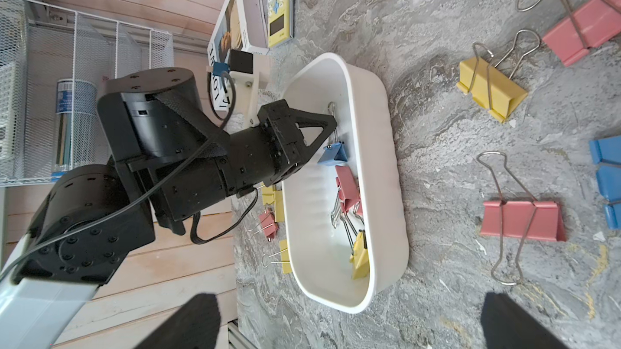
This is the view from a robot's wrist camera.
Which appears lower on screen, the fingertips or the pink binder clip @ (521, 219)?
the fingertips
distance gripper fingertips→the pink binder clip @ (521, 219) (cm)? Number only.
16.6
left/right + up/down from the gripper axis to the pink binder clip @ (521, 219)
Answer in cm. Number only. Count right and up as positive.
(12.0, -5.2)
